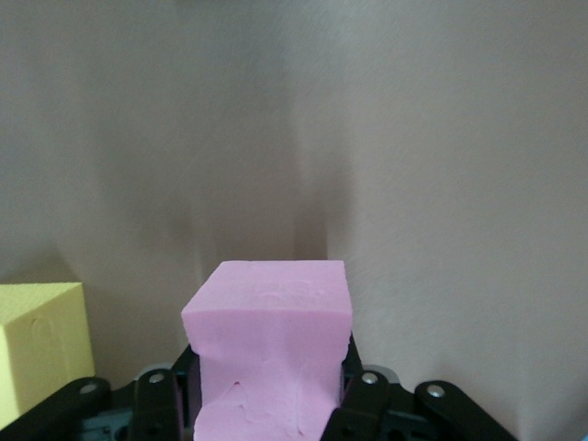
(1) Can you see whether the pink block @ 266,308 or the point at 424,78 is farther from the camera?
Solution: The point at 424,78
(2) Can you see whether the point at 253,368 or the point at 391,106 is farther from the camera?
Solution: The point at 391,106
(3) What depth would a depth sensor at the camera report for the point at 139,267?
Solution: 21.6 centimetres
